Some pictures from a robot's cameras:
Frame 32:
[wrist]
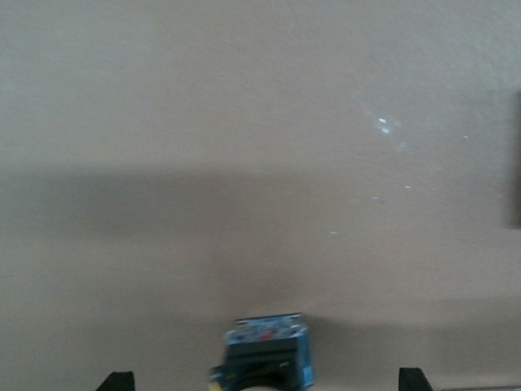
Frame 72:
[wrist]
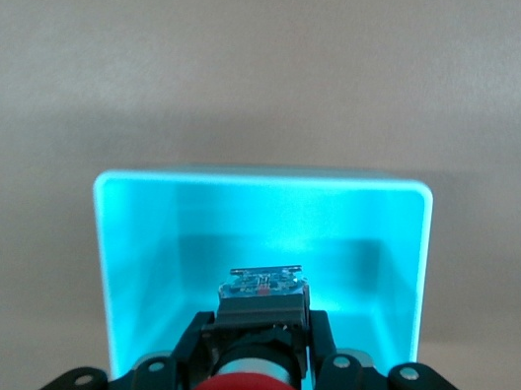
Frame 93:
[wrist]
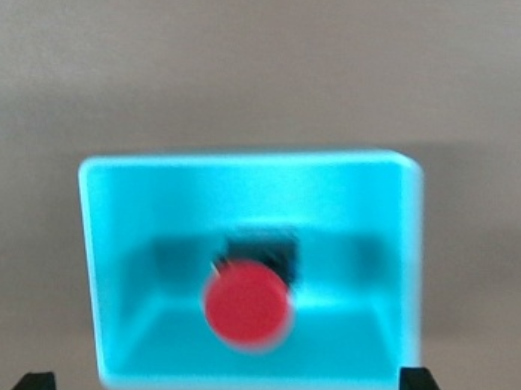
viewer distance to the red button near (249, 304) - 248 mm
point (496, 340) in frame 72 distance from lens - 227 mm
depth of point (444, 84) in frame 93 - 296 mm
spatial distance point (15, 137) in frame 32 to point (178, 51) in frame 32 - 85 mm
